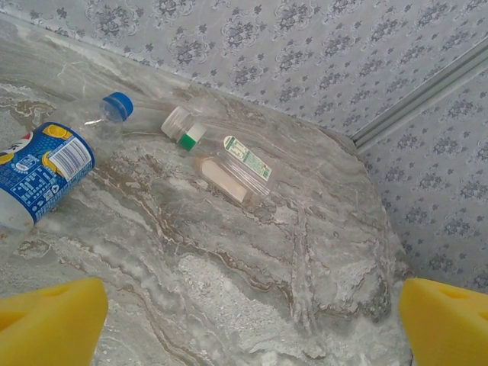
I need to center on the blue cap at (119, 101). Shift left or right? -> For the blue cap at (119, 101), it's left.
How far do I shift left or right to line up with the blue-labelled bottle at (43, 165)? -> Should be 0.16 m to the left.
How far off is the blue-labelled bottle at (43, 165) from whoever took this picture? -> That's 0.23 m.
